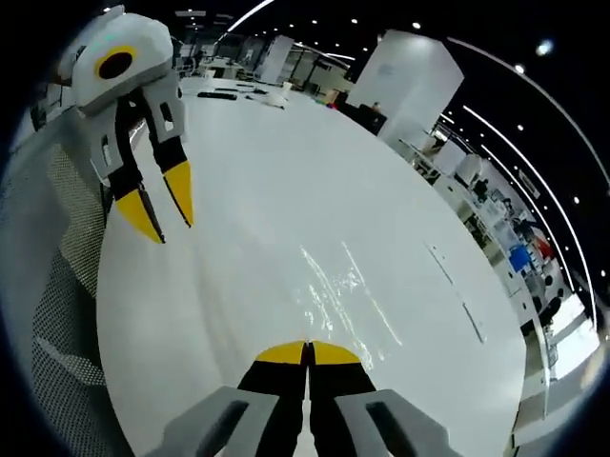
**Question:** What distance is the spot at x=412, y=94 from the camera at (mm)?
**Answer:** 1652 millimetres

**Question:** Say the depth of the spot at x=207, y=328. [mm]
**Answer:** 149 millimetres

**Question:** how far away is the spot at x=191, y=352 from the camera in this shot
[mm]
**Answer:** 130 millimetres

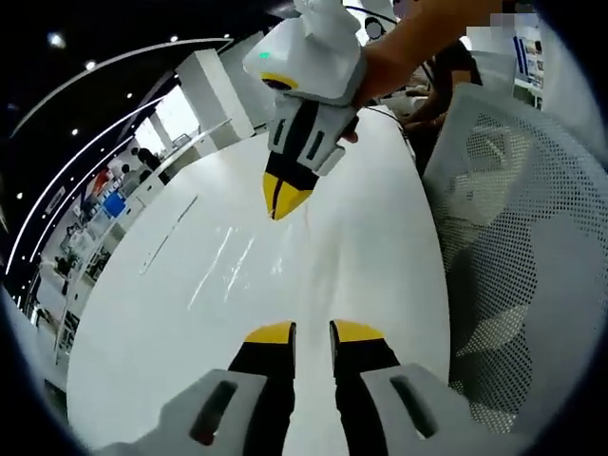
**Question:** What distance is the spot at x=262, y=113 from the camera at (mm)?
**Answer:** 4103 millimetres

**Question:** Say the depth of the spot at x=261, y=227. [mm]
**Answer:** 320 millimetres

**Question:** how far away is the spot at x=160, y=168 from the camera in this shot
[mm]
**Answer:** 2519 millimetres

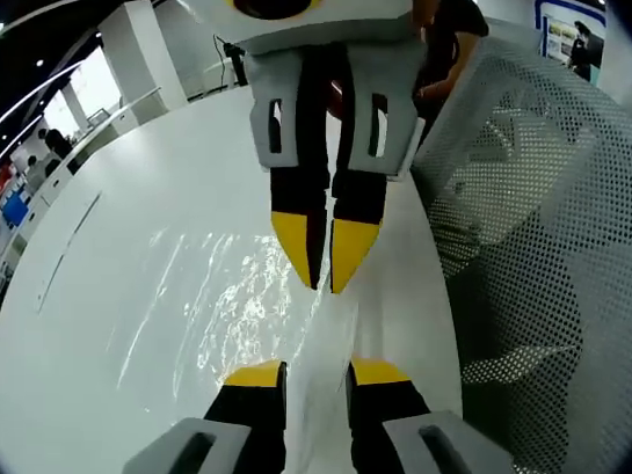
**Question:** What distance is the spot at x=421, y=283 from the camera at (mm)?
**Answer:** 160 millimetres

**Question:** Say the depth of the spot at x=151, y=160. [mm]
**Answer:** 397 millimetres

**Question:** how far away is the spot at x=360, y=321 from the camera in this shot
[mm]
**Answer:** 151 millimetres

